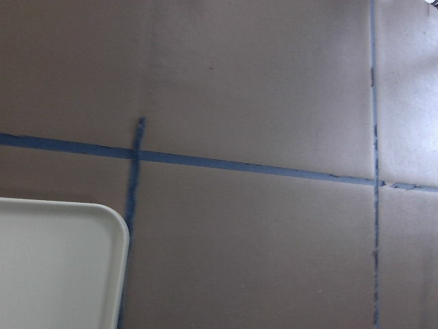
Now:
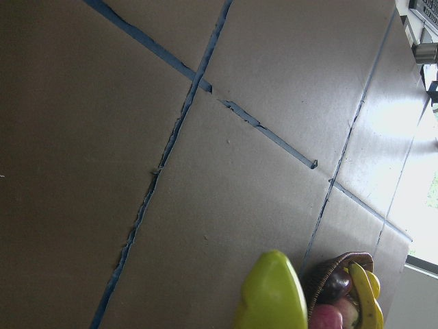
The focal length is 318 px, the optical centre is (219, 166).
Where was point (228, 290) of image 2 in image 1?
out of view
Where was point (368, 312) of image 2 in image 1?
out of view
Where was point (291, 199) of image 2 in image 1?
hidden
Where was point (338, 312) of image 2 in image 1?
out of view
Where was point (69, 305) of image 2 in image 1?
out of view
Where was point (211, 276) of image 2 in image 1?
out of view
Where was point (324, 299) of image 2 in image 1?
out of view
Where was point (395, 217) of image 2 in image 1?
out of view
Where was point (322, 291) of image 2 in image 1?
out of view
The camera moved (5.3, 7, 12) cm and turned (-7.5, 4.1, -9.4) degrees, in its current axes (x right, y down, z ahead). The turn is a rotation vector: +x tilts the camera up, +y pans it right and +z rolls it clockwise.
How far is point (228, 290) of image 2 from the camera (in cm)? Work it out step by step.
Same point in image 1: out of view, so can't triangulate
Depth ≈ 46.1 cm
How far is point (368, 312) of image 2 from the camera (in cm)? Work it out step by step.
Same point in image 1: out of view, so can't triangulate
Depth ≈ 64.3 cm
